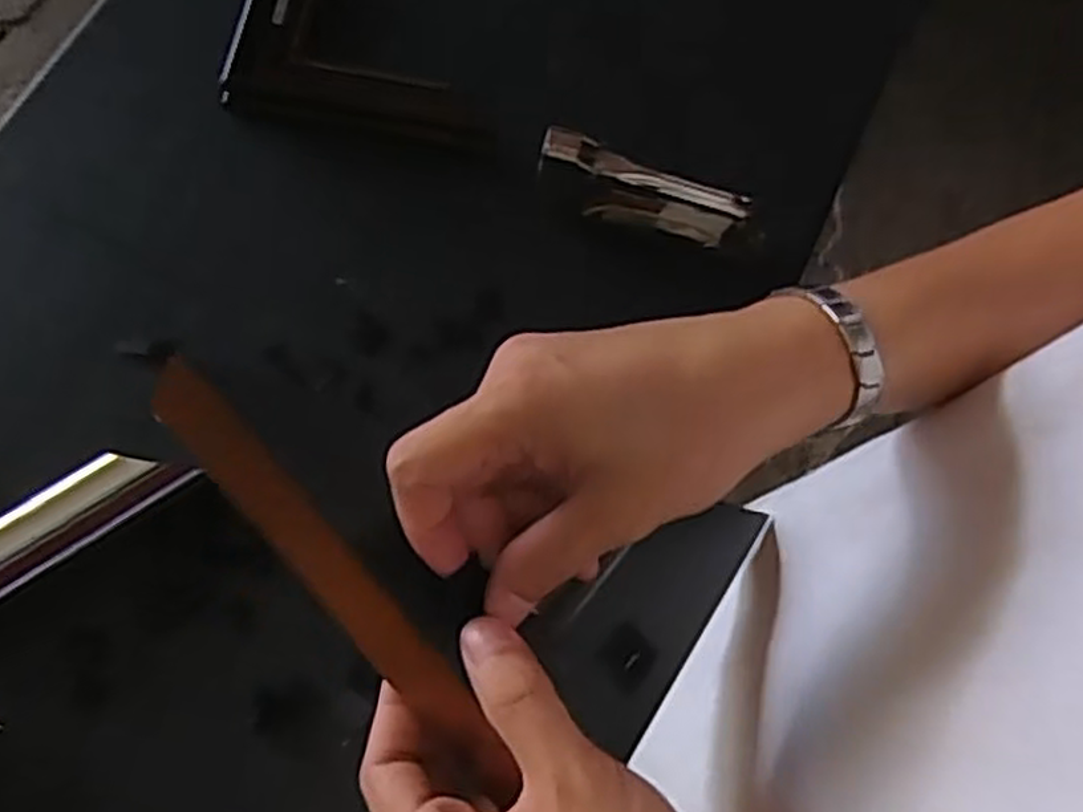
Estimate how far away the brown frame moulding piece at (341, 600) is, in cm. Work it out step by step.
Edges: (153, 364), (520, 793)
Real size ≈ 19.2 cm
Size in pixels = √((520 − 153)² + (793 − 364)²) = 565 px
Focal length ≈ 930 px
Depth = focal length × real size / size in pixels = 930 × 19.2 / 565 = 31.6 cm
